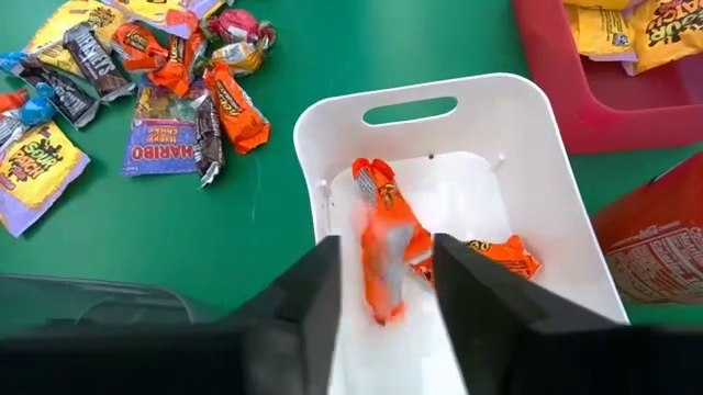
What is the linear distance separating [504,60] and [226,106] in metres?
0.23

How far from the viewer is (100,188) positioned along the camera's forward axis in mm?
287

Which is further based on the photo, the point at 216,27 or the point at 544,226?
the point at 216,27

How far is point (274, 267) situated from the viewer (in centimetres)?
25.3

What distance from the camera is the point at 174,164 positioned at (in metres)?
0.28

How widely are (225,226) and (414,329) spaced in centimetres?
15.3

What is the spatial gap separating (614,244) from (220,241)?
0.25 metres

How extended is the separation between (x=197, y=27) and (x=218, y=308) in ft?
0.78

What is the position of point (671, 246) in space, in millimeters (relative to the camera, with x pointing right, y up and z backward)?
(139, -21, -152)

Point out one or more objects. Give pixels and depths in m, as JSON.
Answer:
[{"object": "blurred orange sweet", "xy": [382, 263], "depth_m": 0.212}]

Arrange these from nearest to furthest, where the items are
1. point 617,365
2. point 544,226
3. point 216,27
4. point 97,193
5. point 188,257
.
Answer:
point 617,365 → point 544,226 → point 188,257 → point 97,193 → point 216,27

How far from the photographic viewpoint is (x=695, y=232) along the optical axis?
14.0cm

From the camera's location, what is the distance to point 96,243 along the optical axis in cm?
27.1

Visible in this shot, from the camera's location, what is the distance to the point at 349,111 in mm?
209

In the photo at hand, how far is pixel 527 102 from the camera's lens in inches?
7.78

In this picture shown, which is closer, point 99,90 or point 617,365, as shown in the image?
point 617,365

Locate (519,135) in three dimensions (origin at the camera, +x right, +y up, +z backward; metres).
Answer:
(0.102, 0.038, -0.214)

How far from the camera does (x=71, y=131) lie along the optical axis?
1.013ft
